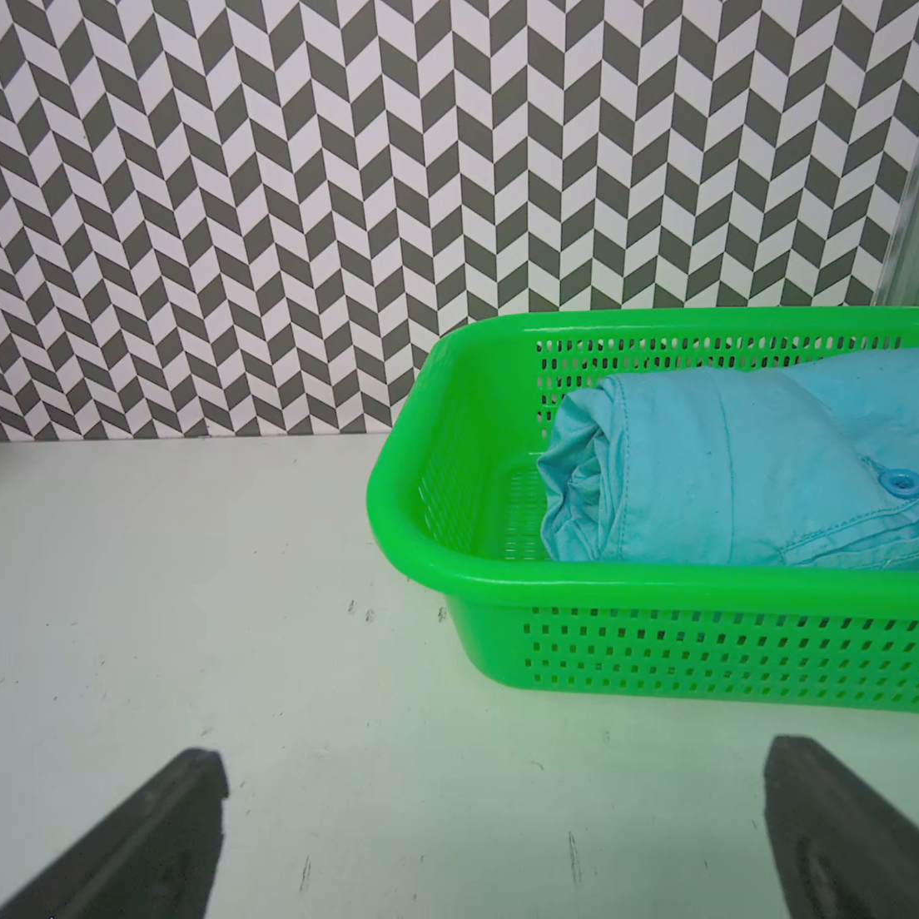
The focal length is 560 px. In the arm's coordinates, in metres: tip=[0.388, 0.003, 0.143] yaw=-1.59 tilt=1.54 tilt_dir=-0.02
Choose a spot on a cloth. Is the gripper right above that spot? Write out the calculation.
Cloth: pixel (703, 466)
Where the gripper would land: below the image
Offset right in the image ≈ 0.096 m
Offset up in the image ≈ 0.131 m
Image right, in the arm's axes = (cos(yaw), sin(yaw)) = (cos(-1.59), sin(-1.59)) = (-0.019, -1.000)
Image up, in the arm's axes = (-sin(yaw), cos(yaw)) = (1.000, -0.019)
Move = offset right * image right + offset up * image up = 0.096 * (-0.019, -1.000) + 0.131 * (1.000, -0.019) = (0.129, -0.098) m
Goal = tip + move = (0.388, 0.003) + (0.129, -0.098) = (0.517, -0.095) m
Distance to move = sqrt(0.129^2 + (-0.098)^2) = 0.162 m
Lined up (within 0.02 m)? 0.162 >= 0.02, so no
